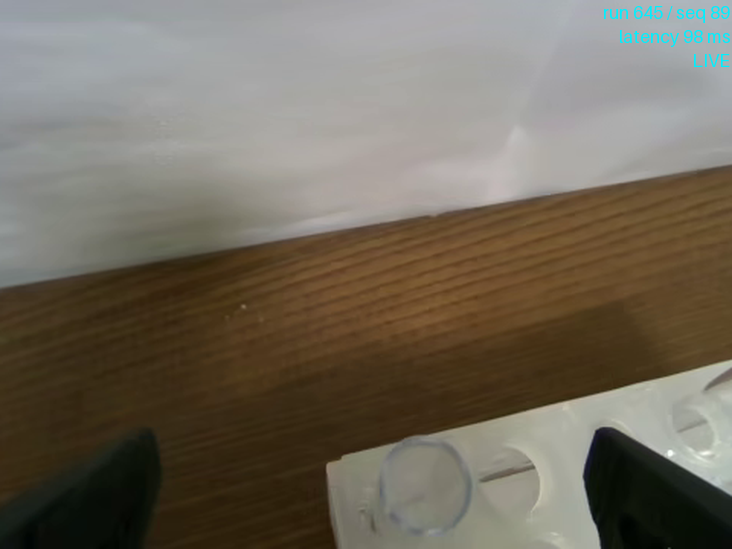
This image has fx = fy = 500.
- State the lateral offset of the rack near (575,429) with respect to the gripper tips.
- Right: 0.056 m.
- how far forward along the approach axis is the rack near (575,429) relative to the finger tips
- 0.035 m.
